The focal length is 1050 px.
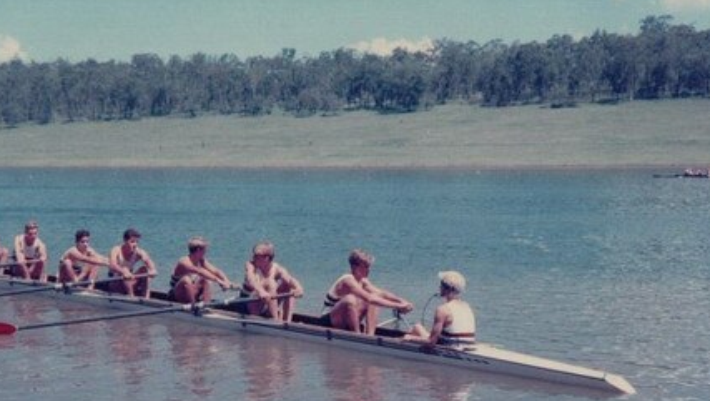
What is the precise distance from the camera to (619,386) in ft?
44.5

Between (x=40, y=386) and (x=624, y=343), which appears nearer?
(x=40, y=386)

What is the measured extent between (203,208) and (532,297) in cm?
3154

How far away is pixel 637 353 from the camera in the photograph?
664 inches

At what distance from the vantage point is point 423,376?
47.7 feet

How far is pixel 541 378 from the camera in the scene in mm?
13938

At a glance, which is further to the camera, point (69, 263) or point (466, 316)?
point (69, 263)

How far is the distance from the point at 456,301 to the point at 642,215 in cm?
3375

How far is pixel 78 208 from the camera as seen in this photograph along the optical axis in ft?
178

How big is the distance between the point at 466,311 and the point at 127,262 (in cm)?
819

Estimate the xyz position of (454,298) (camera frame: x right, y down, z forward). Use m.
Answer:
(1.37, 1.35, 14.58)

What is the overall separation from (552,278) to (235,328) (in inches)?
437

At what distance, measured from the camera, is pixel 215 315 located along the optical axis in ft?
59.9

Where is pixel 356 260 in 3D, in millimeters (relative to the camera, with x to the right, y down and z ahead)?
(23, 887, 15618)

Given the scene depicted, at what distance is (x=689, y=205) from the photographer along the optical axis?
52018mm

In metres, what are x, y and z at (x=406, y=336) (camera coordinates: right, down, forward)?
(0.74, 1.95, 15.12)

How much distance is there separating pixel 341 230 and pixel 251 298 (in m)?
23.6

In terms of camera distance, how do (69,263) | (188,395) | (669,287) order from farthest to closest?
(669,287), (69,263), (188,395)

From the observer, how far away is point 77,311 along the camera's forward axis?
815 inches

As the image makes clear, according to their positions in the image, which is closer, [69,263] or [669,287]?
[69,263]

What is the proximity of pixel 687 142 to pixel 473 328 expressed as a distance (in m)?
71.0

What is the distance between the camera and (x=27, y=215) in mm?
50954

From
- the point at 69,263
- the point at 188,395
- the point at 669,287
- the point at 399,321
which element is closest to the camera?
the point at 188,395
